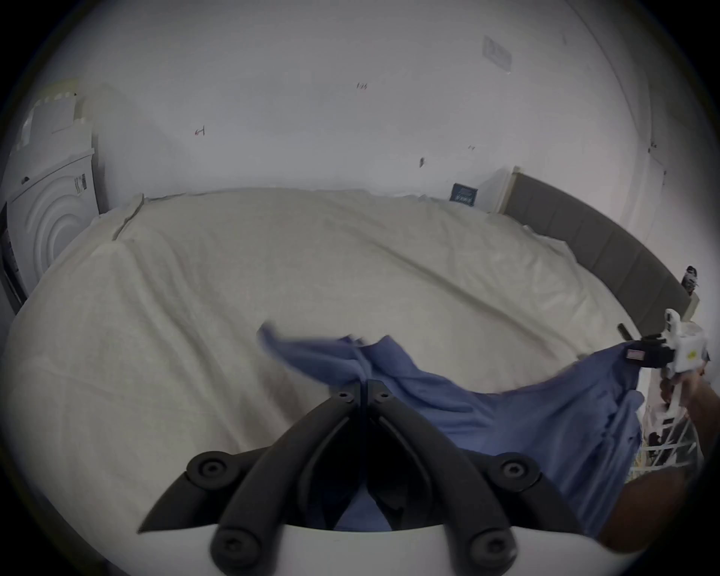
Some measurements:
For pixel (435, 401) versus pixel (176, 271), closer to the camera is pixel (435, 401).
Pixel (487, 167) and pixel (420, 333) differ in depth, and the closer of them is pixel (420, 333).
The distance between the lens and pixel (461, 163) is 90.0 centimeters.
